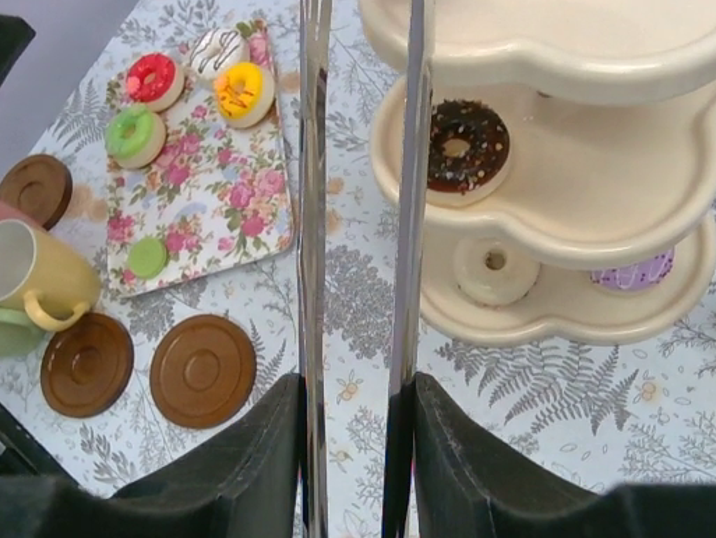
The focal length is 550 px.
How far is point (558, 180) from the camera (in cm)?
33.6
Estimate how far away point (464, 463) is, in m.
0.086
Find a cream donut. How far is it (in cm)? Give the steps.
Position in the image: (221, 49)
Opposite edges: (191, 72), (241, 36)
Span in the image = sqrt((241 - 191)^2 + (72 - 36)^2) = 62 px
Physical span ≈ 6.7 cm
Depth = focal length * physical span / span in the image = 550 * 6.7 / 62 = 59.4 cm
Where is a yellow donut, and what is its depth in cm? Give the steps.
Position in the image: (246, 88)
Opposite edges: (221, 112), (271, 74)
Span in the image = sqrt((271 - 221)^2 + (112 - 74)^2) = 63 px
Physical span ≈ 6.5 cm
Depth = focal length * physical span / span in the image = 550 * 6.5 / 63 = 56.7 cm
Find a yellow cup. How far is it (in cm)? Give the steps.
Position in the image: (20, 267)
Opposite edges: (19, 307), (52, 236)
Span in the image = sqrt((52 - 19)^2 + (307 - 236)^2) = 78 px
Physical span ≈ 7.4 cm
Depth = focal length * physical span / span in the image = 550 * 7.4 / 78 = 52.2 cm
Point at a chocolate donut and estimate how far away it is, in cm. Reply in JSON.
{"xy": [469, 123], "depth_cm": 33.7}
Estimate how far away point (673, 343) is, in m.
0.421
